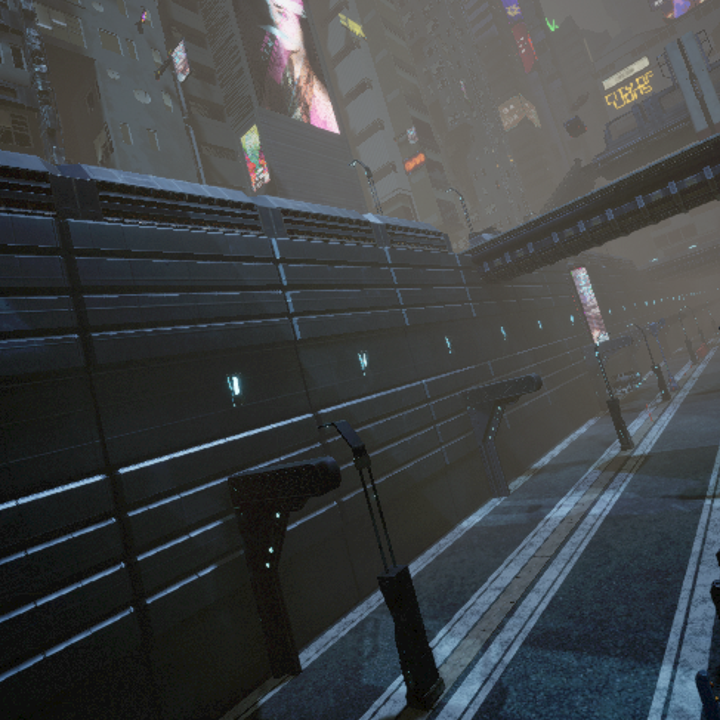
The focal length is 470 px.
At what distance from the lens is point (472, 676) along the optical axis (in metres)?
9.93

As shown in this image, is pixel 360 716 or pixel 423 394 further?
pixel 423 394

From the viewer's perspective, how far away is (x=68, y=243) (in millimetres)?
11505

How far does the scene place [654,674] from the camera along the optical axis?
826cm

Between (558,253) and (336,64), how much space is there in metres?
55.4

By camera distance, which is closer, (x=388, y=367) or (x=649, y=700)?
(x=649, y=700)

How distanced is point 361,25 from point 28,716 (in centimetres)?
7515

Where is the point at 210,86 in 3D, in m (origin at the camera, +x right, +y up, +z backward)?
(-10.74, 20.04, -34.12)

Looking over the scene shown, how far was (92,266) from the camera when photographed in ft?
38.4

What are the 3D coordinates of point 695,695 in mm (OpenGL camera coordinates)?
(5406, -5346, -7552)

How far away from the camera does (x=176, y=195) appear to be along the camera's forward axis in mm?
14342

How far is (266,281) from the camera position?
15.2 m

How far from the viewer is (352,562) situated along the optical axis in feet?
50.1

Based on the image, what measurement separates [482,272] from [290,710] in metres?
21.0

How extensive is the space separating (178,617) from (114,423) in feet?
14.9

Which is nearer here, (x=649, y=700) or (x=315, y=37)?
(x=649, y=700)

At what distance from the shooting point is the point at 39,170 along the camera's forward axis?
11855mm

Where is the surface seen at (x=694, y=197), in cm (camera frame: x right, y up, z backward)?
(1444, 705, -1883)

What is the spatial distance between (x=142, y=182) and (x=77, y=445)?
755 centimetres

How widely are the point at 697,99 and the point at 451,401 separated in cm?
3607

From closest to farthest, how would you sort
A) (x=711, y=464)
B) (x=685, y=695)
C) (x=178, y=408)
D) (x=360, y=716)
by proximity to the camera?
(x=685, y=695) < (x=360, y=716) < (x=178, y=408) < (x=711, y=464)

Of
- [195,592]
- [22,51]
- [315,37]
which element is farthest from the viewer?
[315,37]

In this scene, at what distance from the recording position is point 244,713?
37.2 feet
